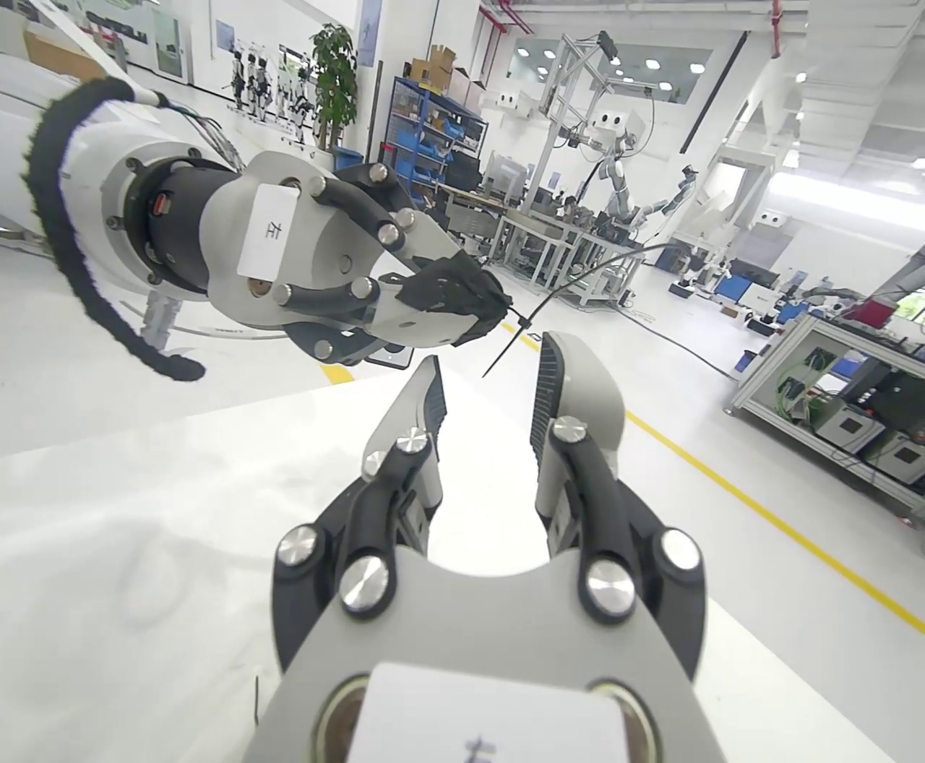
- The small white sticker at (265,230) length? (in cm) Roughly is fine.
- 4 centimetres
- Straight-line distance, the small white sticker at (265,230) to the similar label at (475,722)?
(A) 16 centimetres (B) 8 centimetres
- A
